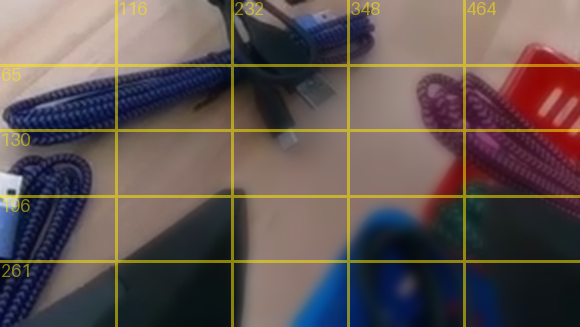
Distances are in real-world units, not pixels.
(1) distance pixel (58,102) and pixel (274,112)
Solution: 3.2 in.
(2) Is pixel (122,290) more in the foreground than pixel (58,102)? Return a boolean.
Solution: True
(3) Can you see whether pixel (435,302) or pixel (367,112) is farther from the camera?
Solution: Pixel (367,112).
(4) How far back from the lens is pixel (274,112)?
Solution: 10.4 in.
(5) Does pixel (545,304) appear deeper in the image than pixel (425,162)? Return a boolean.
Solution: False
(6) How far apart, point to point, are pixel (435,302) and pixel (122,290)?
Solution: 4.4 in.
